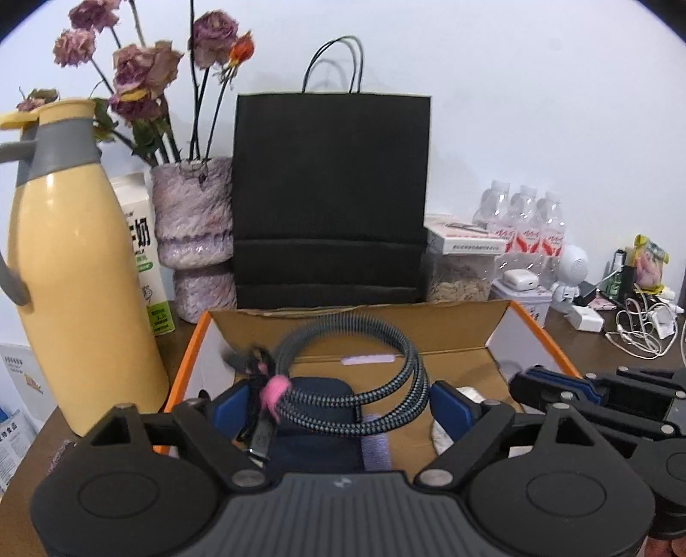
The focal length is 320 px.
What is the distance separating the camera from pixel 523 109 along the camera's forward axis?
0.417 metres

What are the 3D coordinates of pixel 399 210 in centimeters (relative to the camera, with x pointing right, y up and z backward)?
(7.3, 12.8, -39.2)

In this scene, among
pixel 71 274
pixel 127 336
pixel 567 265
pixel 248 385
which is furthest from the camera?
pixel 567 265

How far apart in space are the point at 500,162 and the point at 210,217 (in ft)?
1.570

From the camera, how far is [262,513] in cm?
4.8

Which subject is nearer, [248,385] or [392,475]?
[392,475]

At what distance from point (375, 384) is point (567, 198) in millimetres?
543

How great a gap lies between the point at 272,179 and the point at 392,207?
15.8 cm

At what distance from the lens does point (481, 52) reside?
1.215 feet

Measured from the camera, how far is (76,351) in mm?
195

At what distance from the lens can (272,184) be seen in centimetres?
37.7

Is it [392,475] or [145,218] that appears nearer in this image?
[392,475]

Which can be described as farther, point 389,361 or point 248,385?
point 389,361

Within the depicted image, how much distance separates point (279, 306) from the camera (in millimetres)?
444

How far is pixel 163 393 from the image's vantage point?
0.974 ft

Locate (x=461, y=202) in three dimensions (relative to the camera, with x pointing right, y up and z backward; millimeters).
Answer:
(205, 185, -503)

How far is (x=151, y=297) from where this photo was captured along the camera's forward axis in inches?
15.33

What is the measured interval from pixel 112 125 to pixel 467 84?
0.555 meters

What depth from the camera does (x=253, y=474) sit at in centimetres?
6.1

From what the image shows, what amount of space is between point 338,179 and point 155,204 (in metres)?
0.249

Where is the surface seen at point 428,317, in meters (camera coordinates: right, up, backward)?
(0.088, -0.008, -0.322)

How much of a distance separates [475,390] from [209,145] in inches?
18.60

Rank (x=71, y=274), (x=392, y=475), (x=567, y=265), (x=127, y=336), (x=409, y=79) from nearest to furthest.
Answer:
(x=392, y=475) → (x=71, y=274) → (x=127, y=336) → (x=409, y=79) → (x=567, y=265)
